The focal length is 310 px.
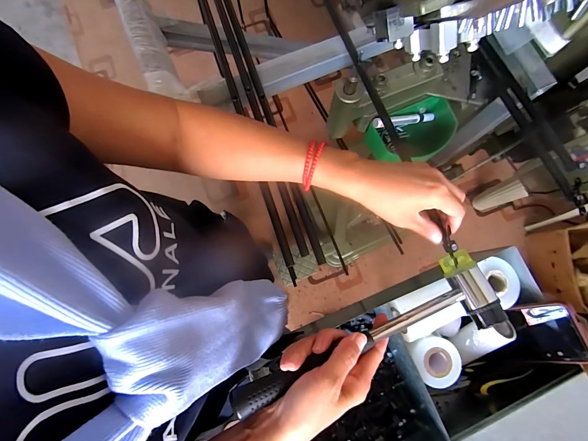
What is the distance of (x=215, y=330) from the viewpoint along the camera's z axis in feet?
0.766

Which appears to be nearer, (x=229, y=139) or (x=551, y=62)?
(x=229, y=139)

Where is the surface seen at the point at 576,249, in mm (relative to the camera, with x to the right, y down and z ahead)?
(1159, 120, 1263)

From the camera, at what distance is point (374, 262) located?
1309 millimetres

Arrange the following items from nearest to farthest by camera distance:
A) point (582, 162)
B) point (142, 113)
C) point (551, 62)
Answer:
point (142, 113)
point (582, 162)
point (551, 62)

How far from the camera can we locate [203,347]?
8.24 inches

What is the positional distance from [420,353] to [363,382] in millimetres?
192

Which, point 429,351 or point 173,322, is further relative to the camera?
point 429,351

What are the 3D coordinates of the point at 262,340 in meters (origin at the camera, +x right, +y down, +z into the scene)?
(-0.035, 0.136, 0.349)

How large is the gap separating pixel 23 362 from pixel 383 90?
18.77 inches

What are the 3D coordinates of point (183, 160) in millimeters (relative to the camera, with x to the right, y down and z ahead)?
(-111, -60, 308)

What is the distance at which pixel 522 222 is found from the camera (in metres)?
1.351

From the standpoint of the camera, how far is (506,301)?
0.431 m

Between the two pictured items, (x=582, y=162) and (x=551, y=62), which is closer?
(x=582, y=162)

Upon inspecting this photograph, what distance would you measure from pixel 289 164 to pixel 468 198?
1.353m

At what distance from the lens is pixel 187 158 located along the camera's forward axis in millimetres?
307

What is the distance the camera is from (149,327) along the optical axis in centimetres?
16.3

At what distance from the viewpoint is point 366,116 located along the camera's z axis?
495 millimetres

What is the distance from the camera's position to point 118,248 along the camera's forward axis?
174mm

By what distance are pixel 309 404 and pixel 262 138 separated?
240mm

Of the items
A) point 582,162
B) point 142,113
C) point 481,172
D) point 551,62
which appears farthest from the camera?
point 481,172

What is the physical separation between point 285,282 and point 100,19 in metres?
1.577

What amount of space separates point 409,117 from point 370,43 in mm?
165
